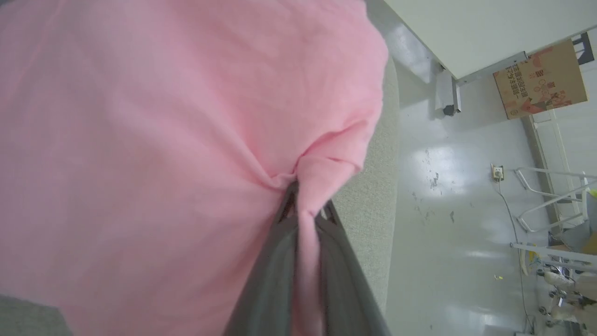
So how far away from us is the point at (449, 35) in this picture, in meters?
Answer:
The depth is 0.988 m.
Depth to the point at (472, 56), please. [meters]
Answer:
I'd estimate 1.079 m.
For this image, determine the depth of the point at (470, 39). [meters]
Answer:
Approximately 0.994 m.
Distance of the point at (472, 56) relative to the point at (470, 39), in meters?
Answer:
Around 0.116 m.
